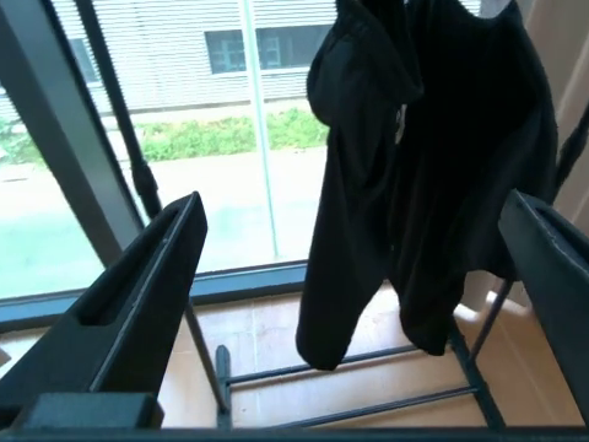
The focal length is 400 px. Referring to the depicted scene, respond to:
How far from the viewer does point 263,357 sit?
4.501 feet

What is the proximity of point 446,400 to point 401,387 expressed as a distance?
139mm

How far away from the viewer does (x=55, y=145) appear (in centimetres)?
85.6

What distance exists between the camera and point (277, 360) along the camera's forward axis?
1.356 m

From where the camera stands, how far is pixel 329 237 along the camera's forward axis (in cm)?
38.9

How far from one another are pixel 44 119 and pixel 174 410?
2.895 ft

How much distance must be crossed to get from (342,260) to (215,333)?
115.6 centimetres

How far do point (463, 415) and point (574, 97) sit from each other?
930 millimetres

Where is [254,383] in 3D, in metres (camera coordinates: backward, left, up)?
(-1.298, 0.126, -0.524)

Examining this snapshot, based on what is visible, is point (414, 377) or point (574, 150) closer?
point (574, 150)

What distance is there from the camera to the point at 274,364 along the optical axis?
1.350m

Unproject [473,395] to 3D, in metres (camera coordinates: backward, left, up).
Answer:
(-1.201, -0.557, -0.547)

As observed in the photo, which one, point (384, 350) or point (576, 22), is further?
point (384, 350)

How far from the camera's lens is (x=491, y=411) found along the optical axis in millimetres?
1147

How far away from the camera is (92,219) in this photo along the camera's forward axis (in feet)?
3.203

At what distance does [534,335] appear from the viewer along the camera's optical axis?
1.337 m

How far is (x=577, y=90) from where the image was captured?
2.520 ft

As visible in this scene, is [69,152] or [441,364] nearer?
[69,152]

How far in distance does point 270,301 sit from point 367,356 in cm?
42.6

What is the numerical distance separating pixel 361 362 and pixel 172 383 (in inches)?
23.99

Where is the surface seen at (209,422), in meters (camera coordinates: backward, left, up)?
(-1.191, 0.247, -0.593)
